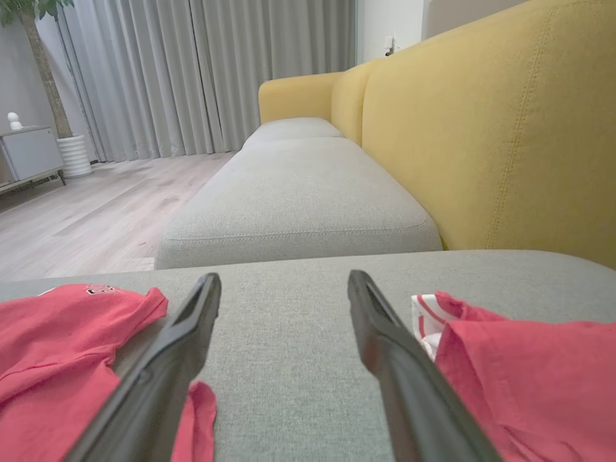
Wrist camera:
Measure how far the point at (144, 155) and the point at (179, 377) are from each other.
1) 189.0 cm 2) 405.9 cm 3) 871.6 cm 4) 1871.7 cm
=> 2
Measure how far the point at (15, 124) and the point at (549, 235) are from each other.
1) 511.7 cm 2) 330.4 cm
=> 2
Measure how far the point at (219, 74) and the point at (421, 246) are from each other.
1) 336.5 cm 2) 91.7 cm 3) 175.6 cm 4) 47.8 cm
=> 1
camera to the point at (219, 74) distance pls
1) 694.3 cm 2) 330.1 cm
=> 2
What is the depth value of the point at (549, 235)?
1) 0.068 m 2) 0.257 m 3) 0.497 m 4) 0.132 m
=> 3
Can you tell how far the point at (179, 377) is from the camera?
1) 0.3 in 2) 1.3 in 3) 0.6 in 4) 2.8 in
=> 4
